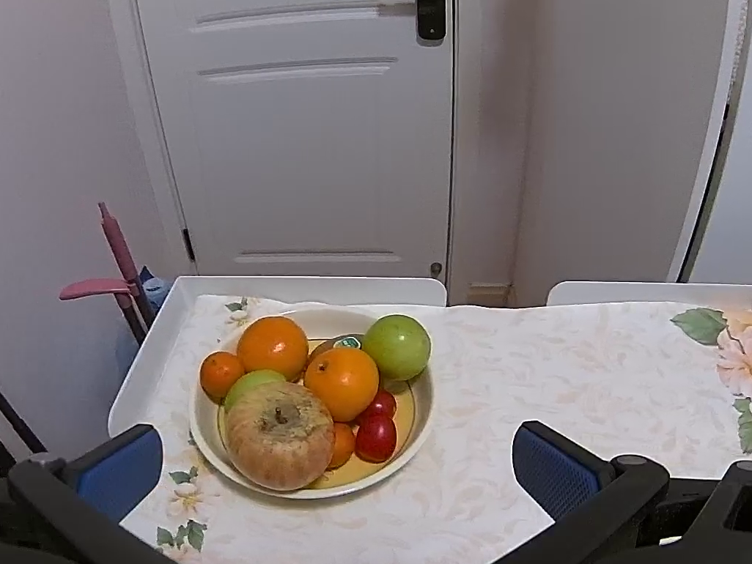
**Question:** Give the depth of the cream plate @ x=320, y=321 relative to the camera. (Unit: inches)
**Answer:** Depth: 19.8 inches.

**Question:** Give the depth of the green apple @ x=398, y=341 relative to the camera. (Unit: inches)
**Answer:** Depth: 16.4 inches.

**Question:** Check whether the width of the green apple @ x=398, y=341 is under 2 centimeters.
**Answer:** no

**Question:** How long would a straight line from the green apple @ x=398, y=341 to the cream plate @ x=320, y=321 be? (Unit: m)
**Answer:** Around 0.108 meters, point to point.

